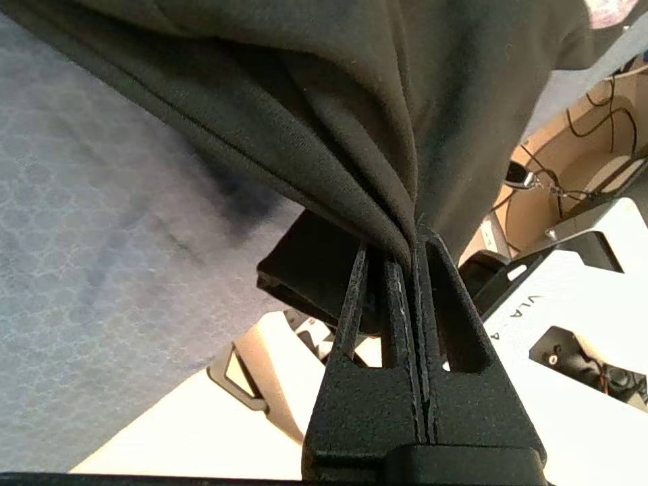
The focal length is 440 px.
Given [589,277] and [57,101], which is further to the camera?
[589,277]

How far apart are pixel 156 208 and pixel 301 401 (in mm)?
614

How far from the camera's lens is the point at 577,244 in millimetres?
415

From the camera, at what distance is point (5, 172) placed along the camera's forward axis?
145 millimetres

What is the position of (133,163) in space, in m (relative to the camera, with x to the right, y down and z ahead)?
(-0.067, -0.028, 0.161)

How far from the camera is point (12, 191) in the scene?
14.8 centimetres

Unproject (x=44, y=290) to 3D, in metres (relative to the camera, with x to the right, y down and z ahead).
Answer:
(-0.101, 0.017, 0.166)

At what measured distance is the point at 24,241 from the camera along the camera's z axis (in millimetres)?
156

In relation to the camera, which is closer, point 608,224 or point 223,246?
point 223,246

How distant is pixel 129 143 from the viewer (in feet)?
0.517

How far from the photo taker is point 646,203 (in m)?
0.420

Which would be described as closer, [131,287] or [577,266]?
[131,287]

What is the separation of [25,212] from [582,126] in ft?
4.266

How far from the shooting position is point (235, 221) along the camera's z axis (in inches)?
7.42

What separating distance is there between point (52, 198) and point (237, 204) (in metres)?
0.063

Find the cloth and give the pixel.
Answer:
[334,101]

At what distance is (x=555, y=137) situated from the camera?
111.5cm
